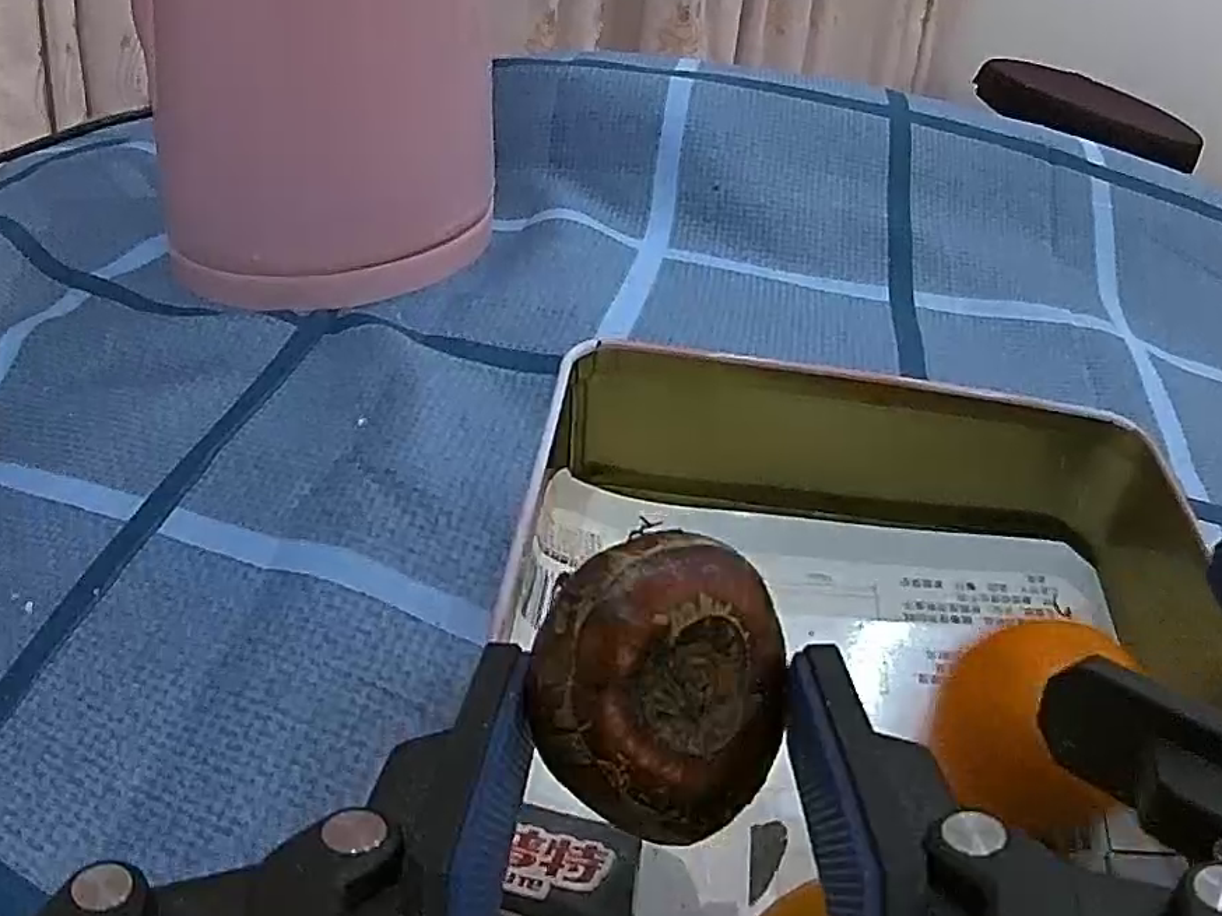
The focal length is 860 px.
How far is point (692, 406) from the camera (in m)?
0.21
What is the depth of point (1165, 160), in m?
1.73
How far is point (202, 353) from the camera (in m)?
0.25
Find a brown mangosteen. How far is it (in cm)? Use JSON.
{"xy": [660, 684], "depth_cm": 10.6}
